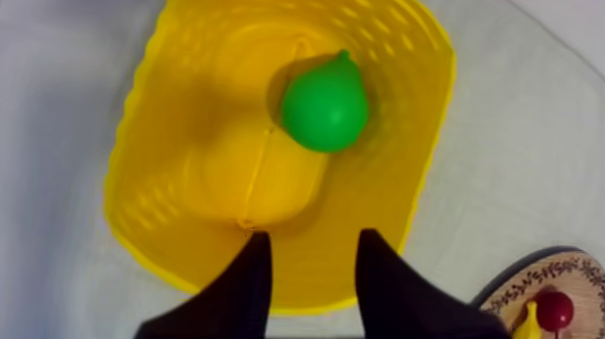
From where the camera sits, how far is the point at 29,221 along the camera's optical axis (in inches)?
11.89

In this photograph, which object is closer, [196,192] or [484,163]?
[196,192]

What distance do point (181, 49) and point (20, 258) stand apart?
278 mm

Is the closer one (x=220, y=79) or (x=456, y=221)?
(x=220, y=79)

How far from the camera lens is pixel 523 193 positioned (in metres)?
0.366

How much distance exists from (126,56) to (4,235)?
0.228m

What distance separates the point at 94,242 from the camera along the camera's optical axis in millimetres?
314

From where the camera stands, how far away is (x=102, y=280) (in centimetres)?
31.7

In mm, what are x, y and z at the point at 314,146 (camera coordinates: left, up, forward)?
(-9, 18, 289)

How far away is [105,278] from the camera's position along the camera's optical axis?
318mm

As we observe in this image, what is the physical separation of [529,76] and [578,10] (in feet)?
0.338

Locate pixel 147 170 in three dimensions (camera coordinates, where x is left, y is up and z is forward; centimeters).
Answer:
(10.9, -0.1, 25.1)

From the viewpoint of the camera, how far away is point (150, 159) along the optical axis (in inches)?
9.96

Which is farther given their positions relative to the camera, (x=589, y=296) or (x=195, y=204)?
(x=589, y=296)

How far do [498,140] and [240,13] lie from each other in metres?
0.284

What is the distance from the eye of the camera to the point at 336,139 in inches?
11.12

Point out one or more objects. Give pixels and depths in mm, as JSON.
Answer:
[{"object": "pear", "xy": [323, 105], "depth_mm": 270}, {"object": "yellow basket", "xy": [138, 182], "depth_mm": 236}]

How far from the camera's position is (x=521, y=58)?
0.361 metres
